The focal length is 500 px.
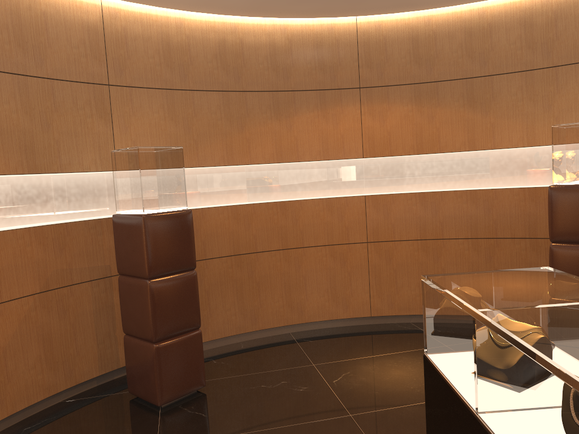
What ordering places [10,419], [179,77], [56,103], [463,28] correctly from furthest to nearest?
[463,28]
[179,77]
[56,103]
[10,419]

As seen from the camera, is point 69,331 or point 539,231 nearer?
point 69,331

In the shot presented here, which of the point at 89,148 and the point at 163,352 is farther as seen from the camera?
the point at 89,148

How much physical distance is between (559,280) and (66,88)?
378 cm

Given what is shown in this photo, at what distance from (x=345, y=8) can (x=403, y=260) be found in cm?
268

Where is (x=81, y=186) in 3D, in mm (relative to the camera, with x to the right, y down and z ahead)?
(-1739, -257, 4185)

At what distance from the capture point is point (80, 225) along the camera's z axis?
418 centimetres

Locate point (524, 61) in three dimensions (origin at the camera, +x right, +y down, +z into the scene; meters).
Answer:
(2.31, -1.53, 4.94)

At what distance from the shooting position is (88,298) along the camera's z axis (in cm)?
423

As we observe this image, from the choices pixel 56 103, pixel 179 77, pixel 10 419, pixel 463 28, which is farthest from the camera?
pixel 463 28

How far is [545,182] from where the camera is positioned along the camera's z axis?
4954 mm

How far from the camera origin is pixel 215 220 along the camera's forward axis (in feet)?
16.5

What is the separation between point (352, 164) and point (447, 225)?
3.96 ft

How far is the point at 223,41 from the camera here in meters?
4.99

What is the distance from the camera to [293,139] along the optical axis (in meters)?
5.30

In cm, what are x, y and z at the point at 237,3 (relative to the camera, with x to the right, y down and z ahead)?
(-48, -195, 457)

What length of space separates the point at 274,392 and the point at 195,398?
63cm

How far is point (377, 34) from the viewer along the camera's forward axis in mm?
5289

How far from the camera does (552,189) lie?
13.8 feet

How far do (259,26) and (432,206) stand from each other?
2604 millimetres

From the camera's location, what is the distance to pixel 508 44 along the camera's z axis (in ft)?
16.3

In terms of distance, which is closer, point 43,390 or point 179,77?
point 43,390

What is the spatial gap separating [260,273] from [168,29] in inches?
101
